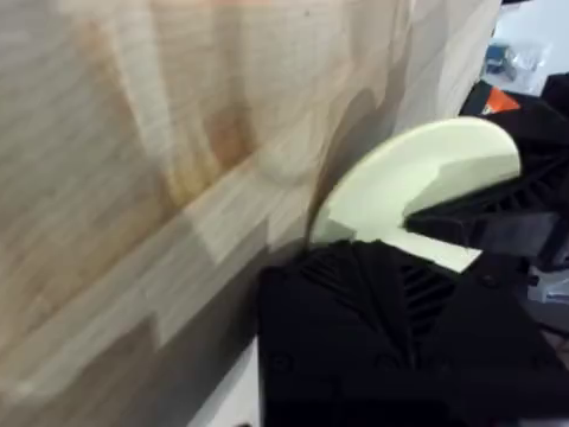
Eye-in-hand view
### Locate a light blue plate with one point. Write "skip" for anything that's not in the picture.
skip

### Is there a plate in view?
yes

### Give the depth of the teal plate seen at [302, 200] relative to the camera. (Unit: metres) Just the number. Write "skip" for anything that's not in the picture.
skip

